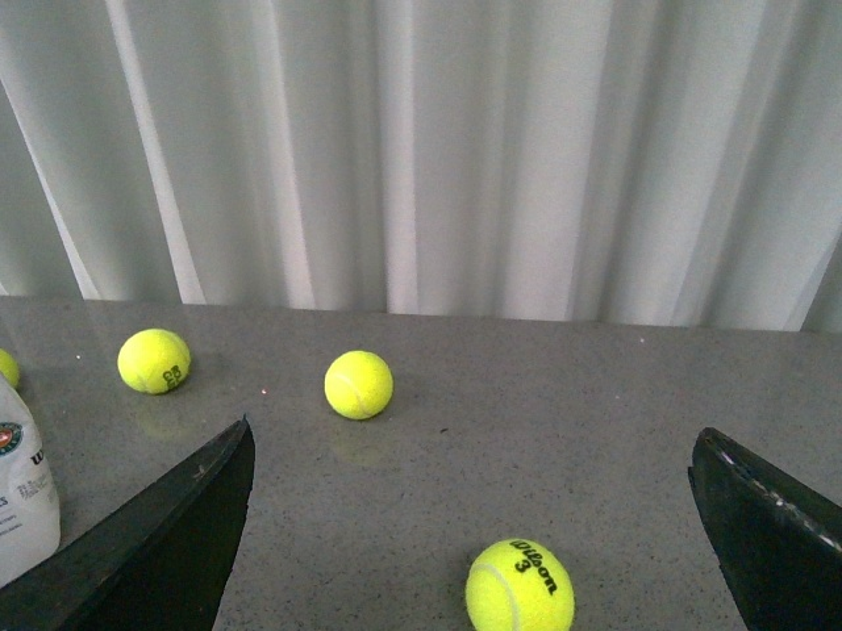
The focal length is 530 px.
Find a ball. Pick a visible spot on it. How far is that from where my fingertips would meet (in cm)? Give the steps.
Where the fingertips would meet: pixel (462, 439), depth ≈ 10.0 cm
Ball: pixel (519, 590), depth ≈ 30.0 cm
Forward = object depth - fingertip depth = 30.0 - 10.0 = 20.0 cm
Right of the fingertips ≈ 4.8 cm
Down from the fingertips ≈ 13.3 cm
Straight-line distance = √(forward² + right² + down²) = √(20.0² + 4.8² + 13.3²) = 24.5 cm
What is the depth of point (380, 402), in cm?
51.5
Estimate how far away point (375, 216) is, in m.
0.680
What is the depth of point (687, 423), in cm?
52.7
